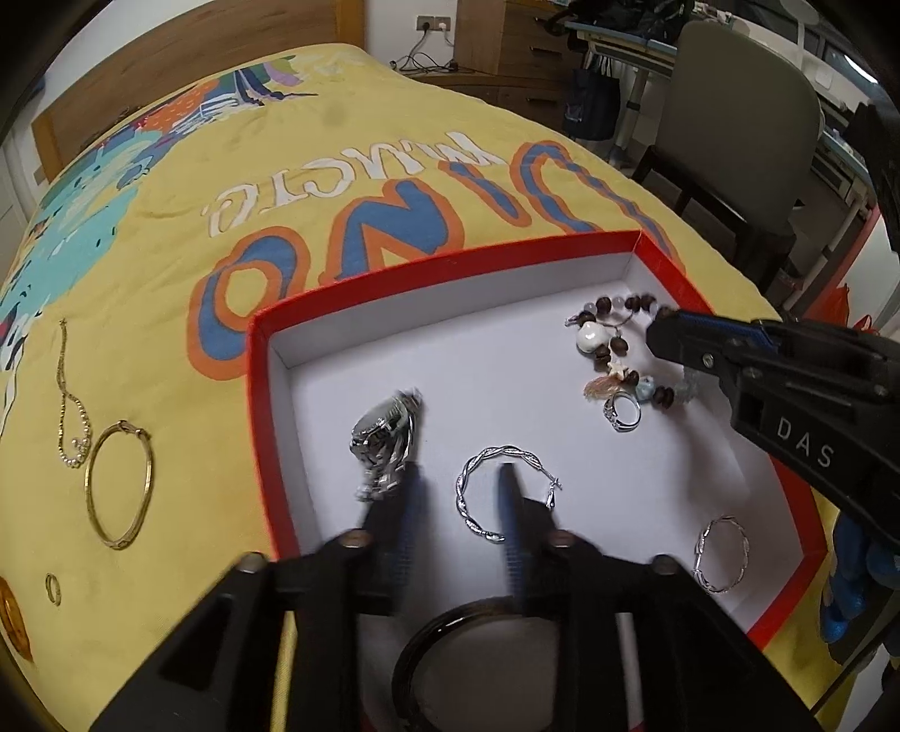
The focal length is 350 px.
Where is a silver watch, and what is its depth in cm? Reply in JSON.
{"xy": [386, 437], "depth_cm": 12.9}
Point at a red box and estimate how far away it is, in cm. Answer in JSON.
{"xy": [256, 361], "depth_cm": 11.5}
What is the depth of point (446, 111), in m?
0.382
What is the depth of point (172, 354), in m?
0.144
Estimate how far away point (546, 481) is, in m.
0.131
